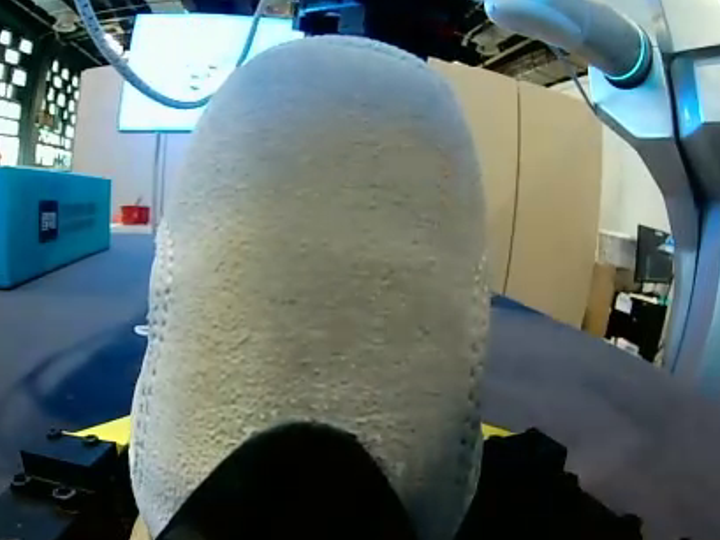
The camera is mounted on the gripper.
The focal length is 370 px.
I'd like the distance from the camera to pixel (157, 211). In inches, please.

About 68.6 in.

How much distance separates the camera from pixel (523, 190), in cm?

239.1 cm.

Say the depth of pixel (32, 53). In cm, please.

Roughly 351.5 cm.

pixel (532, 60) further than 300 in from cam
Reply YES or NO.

NO

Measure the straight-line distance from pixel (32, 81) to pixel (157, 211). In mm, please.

They're about 5403 mm apart.

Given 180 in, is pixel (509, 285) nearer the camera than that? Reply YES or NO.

YES

